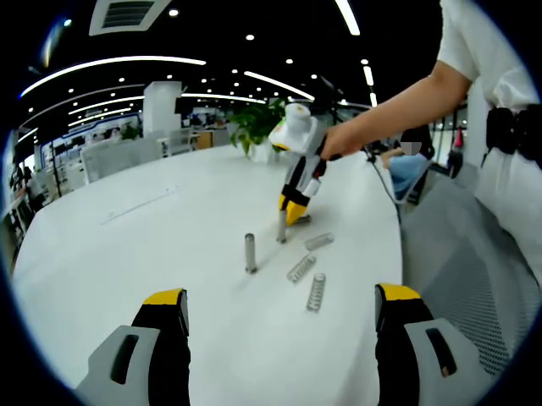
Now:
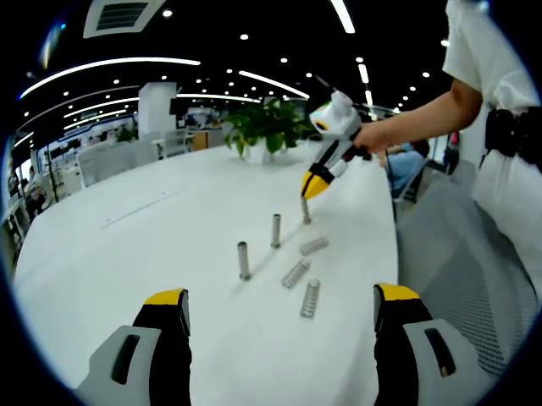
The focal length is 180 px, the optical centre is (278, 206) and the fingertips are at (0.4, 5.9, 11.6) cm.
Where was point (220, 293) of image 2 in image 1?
[224, 288]
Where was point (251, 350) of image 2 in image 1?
[255, 344]
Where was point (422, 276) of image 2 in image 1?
[425, 274]
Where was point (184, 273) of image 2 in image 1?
[187, 268]
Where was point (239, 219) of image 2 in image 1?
[244, 214]
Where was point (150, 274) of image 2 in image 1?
[152, 270]
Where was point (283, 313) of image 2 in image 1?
[287, 308]
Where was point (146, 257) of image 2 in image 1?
[148, 253]
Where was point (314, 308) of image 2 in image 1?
[319, 301]
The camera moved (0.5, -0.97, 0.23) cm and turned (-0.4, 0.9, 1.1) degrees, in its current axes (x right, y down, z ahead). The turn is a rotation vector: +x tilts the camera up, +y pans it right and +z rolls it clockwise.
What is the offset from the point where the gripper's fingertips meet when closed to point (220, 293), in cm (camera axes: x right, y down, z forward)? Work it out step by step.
In image 1: (224, 288)
Lens distortion: too large to triangulate
Estimated depth ≈ 19.9 cm
Right of the camera ≈ -7.3 cm
Down from the camera ≈ 11.0 cm
Offset = (right, down, depth) - fingertips = (-7.3, 11.0, 19.9) - (0.4, 5.9, 11.6) = (-7.7, 5.1, 8.3) cm
Between the fingers? no
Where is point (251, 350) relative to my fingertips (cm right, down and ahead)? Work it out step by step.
In image 1: (255, 344)
Lens distortion: too large to triangulate
Estimated depth ≈ 13.6 cm
Right of the camera ≈ -2.6 cm
Down from the camera ≈ 14.5 cm
Offset = (right, down, depth) - fingertips = (-2.6, 14.5, 13.6) - (0.4, 5.9, 11.6) = (-3.0, 8.6, 2.0) cm
Between the fingers? no
